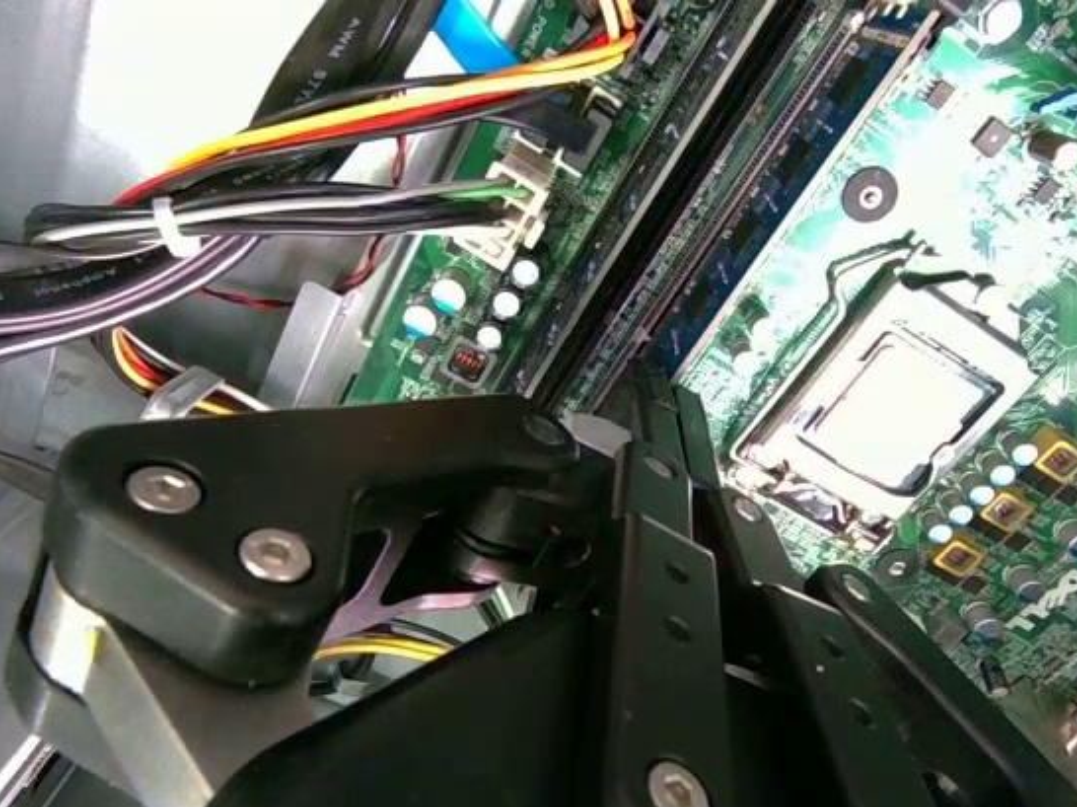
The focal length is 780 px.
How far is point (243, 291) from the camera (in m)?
0.204
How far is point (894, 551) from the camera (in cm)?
22.0
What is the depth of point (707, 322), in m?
0.184
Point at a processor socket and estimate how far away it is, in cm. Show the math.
Pixel: (914, 375)
Endpoints: (782, 502), (972, 312)
Apparent size = sqrt((972 - 782)**2 + (502 - 312)**2) = 269 px
Actual size ~ 6.6 cm
Distance = focal length * actual size / apparent size = 780 * 6.6 / 269 = 19.1 cm
